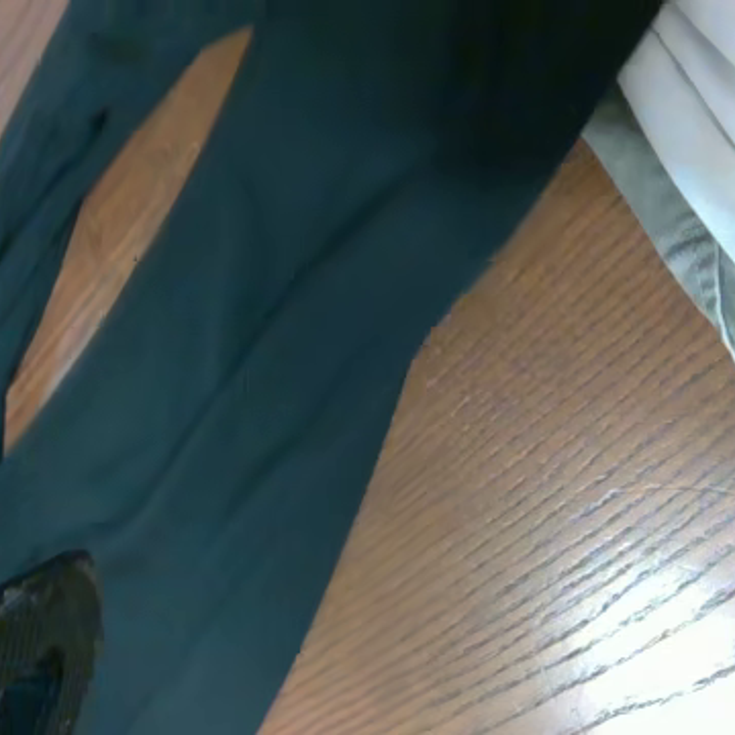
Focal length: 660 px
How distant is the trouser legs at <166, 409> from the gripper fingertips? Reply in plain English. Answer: About 21.0 cm straight-line.
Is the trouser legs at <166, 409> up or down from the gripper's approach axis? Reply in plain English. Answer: Move the gripper down.
